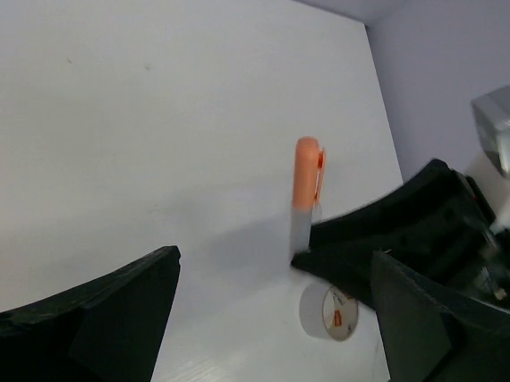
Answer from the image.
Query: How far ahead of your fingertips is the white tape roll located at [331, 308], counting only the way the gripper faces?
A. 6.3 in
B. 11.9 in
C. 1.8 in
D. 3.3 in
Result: A
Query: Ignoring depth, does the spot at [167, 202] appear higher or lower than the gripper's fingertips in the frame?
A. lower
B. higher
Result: B
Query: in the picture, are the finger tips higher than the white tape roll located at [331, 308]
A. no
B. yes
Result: B
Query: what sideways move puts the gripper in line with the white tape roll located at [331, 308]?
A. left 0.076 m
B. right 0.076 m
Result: B
